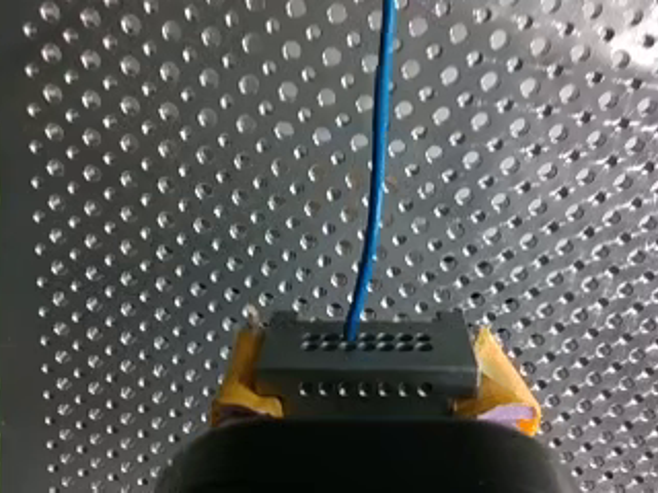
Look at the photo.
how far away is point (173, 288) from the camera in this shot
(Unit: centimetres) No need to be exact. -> Somewhere near 36 centimetres.
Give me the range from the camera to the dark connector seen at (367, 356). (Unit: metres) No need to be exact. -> I'd estimate 0.12 metres.
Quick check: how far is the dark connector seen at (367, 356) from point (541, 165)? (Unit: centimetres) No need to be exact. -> Somewhere around 24 centimetres.
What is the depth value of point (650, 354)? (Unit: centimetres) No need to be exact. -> Close to 36 centimetres.
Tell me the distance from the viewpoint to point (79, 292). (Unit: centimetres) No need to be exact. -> 37 centimetres.
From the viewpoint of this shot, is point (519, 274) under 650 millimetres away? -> yes
